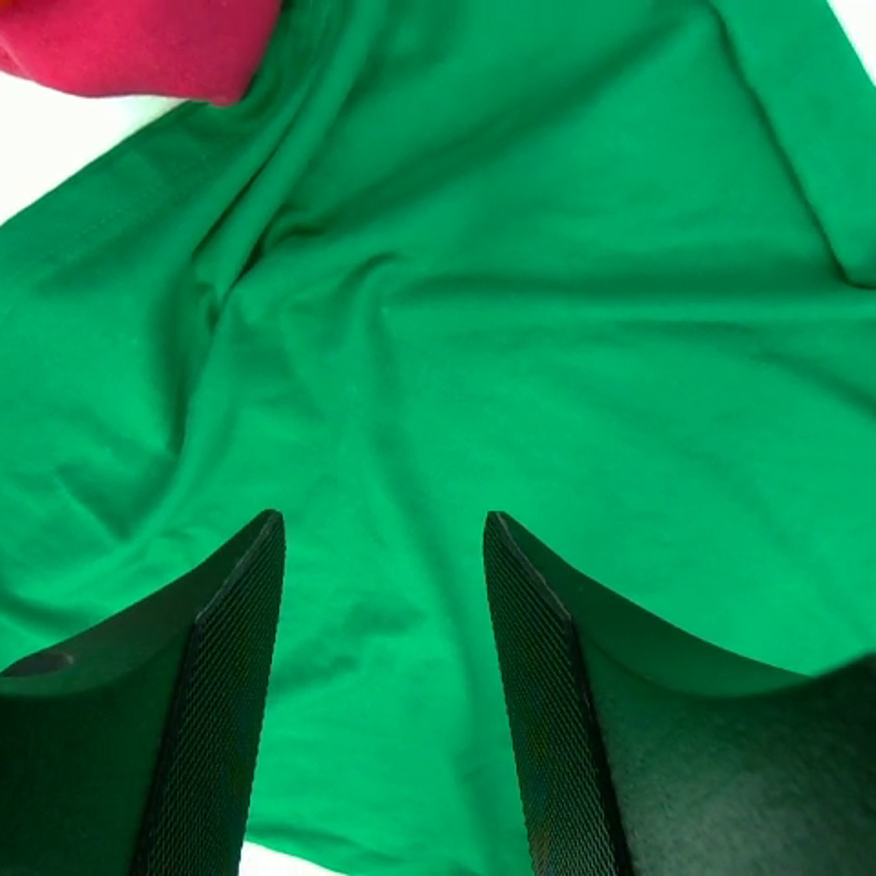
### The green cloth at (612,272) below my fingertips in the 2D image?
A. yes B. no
B

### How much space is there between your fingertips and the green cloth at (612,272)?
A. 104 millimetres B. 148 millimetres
B

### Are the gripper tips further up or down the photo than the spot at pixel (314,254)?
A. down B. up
A

